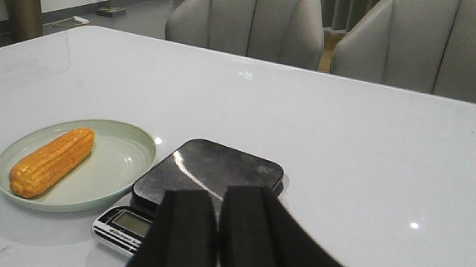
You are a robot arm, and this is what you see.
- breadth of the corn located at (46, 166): 4.4 cm
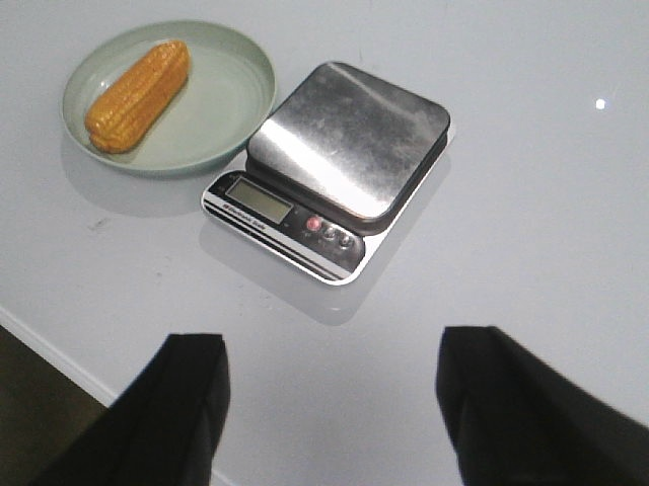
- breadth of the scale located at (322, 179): 14.2 cm
